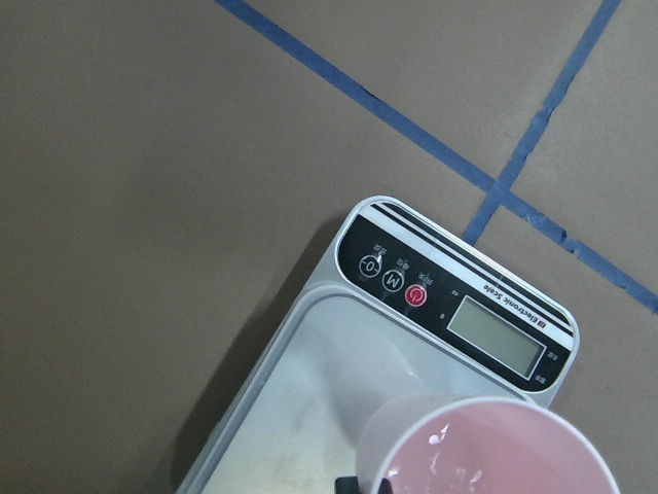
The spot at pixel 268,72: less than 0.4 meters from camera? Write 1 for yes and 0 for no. 1
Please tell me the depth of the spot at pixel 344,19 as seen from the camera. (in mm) 276 millimeters
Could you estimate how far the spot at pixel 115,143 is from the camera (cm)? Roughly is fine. 26 centimeters
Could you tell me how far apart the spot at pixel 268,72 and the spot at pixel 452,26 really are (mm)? 113 millimeters
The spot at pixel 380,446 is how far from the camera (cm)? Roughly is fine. 19 centimeters
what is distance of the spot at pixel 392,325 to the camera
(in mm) 240 millimeters
